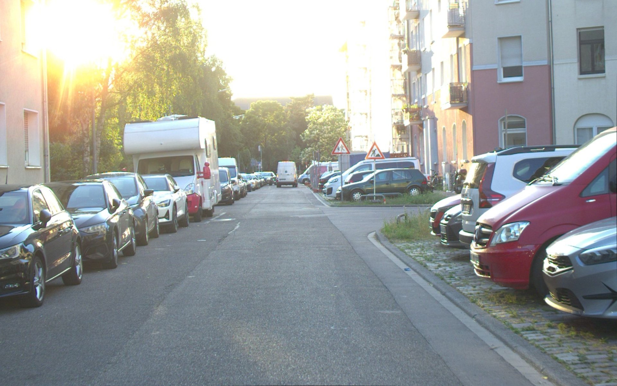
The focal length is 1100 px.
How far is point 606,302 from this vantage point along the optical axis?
9.08m

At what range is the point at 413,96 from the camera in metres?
75.9

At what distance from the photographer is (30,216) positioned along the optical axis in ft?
42.9

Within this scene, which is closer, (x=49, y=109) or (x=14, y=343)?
(x=14, y=343)

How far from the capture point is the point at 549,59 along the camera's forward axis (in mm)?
48891

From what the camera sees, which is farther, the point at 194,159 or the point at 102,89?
the point at 102,89

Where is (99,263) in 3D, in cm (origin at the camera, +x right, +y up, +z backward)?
(-328, -117, -1744)

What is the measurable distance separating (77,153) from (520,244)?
5141cm

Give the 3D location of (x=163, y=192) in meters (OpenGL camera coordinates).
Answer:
(-3.46, -0.09, -26.69)

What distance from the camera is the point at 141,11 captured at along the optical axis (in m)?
44.1

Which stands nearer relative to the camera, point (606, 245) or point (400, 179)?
point (606, 245)

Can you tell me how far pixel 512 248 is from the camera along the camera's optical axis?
1140cm

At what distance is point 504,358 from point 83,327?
13.3 ft

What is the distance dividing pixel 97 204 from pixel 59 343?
8.17 metres

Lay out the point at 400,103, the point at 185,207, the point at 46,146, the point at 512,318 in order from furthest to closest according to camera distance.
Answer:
the point at 400,103, the point at 46,146, the point at 185,207, the point at 512,318

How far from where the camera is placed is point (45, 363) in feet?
27.8

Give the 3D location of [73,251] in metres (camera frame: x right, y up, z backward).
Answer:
(-2.93, -0.78, -13.84)

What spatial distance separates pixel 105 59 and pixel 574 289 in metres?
34.2

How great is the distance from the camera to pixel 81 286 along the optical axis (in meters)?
14.1

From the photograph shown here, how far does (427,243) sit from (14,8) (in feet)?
43.8

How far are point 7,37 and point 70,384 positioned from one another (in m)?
20.8

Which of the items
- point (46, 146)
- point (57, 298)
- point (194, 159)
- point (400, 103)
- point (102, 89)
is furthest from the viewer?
point (400, 103)

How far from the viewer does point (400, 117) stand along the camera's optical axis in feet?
252
